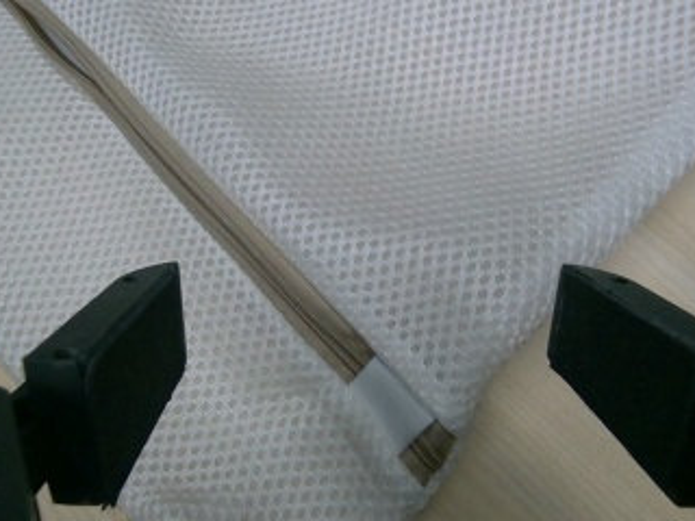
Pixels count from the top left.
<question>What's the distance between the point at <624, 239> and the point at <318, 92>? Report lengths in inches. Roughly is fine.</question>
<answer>5 inches</answer>
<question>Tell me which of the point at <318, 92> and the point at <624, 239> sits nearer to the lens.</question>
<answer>the point at <624, 239></answer>
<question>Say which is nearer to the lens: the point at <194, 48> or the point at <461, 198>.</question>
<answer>the point at <461, 198></answer>
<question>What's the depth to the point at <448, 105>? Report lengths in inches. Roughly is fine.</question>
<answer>7 inches</answer>
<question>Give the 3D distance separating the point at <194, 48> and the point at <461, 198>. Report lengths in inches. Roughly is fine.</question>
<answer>5 inches</answer>
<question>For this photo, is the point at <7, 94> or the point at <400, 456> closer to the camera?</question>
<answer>the point at <400, 456></answer>
